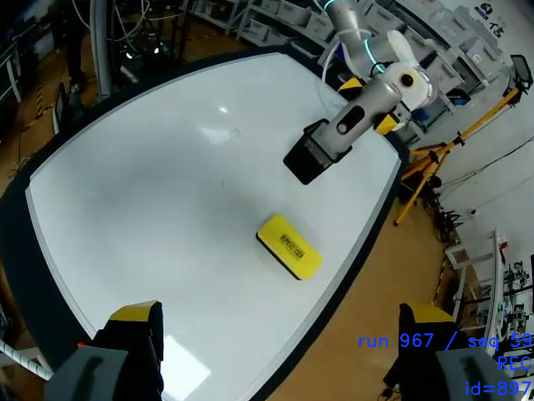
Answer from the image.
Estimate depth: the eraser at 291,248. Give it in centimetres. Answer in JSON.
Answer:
{"result_cm": 31.8}
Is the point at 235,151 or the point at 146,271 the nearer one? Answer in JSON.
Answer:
{"result": "point at 146,271"}
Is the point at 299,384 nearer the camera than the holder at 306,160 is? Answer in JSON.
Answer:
{"result": false}
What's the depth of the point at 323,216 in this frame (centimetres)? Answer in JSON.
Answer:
{"result_cm": 39.4}
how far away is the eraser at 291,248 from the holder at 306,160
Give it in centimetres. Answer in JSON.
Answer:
{"result_cm": 16.0}
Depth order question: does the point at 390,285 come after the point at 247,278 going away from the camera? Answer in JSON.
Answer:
{"result": true}
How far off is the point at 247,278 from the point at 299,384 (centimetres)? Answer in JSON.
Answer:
{"result_cm": 109.4}
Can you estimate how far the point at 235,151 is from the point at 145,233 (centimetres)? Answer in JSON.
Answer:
{"result_cm": 22.2}
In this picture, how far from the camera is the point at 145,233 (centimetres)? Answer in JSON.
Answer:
{"result_cm": 28.2}
